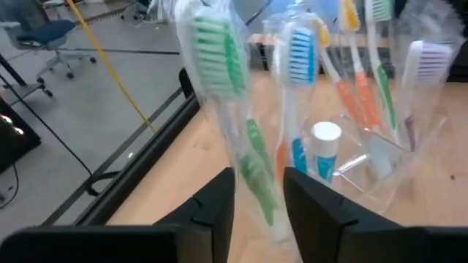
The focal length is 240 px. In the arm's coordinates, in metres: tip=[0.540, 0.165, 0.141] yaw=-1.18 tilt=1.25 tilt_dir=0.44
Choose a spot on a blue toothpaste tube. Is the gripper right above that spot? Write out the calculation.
Blue toothpaste tube: pixel (324, 149)
Where the gripper would land: below the picture
Offset right in the picture ≈ 0.051 m
Offset up in the picture ≈ 0.060 m
Picture right, in the arm's axes = (cos(yaw), sin(yaw)) = (cos(-1.18), sin(-1.18)) = (0.381, -0.925)
Picture up, in the arm's axes = (-sin(yaw), cos(yaw)) = (0.925, 0.381)
Move = offset right × picture right + offset up × picture up = 0.051 × (0.381, -0.925) + 0.060 × (0.925, 0.381) = (0.075, -0.024) m
New position = tip + move = (0.540, 0.165) + (0.075, -0.024) = (0.615, 0.141) m
Length of the move = √(0.075² + (-0.024)²) = 0.079 m
Lined up (within 0.02 m)? 0.079 ≥ 0.02, so no
